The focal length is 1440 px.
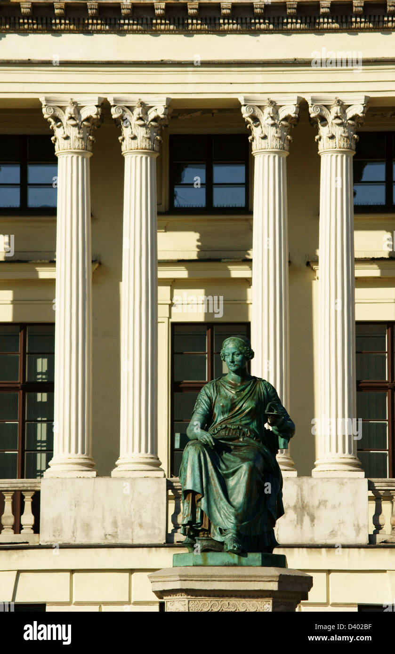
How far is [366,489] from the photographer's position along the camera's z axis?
1063 inches

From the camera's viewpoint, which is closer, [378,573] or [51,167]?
[378,573]

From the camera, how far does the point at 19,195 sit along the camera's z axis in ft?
104

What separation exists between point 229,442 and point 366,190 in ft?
50.4

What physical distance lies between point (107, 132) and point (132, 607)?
35.0 feet

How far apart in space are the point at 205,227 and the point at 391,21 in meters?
6.05

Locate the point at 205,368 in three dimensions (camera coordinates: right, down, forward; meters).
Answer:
(0.16, 0.90, 31.17)

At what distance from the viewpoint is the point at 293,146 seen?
31516mm

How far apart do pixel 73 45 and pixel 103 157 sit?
3.20 meters

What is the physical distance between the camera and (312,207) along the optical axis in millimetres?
31438

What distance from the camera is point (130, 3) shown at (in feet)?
93.7

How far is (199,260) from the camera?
31.2 meters

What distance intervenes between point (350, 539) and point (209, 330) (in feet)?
21.1

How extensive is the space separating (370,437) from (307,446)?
147cm

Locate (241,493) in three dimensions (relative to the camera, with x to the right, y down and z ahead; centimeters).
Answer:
(51, 193, 1664)

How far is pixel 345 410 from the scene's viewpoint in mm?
27812

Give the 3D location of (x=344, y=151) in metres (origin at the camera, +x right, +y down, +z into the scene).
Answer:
(2.94, -3.49, 28.72)

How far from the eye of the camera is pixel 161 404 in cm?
3058

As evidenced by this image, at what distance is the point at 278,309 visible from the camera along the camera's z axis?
28.1 meters
